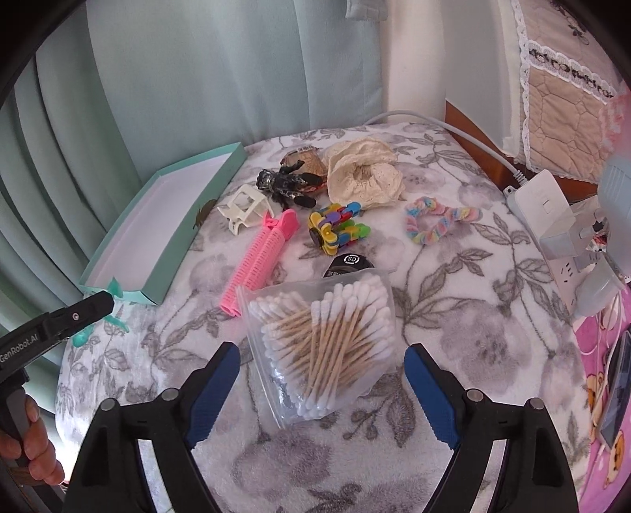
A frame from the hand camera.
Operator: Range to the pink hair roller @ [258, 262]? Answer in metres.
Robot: 0.190 m
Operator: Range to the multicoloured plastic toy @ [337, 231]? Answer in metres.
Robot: 0.189 m
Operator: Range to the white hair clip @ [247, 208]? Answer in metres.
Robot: 0.245 m
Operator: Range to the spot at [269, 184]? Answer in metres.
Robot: 0.252 m
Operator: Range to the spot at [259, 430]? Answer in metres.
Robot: 0.132 m
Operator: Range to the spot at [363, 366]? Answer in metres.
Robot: 0.118 m
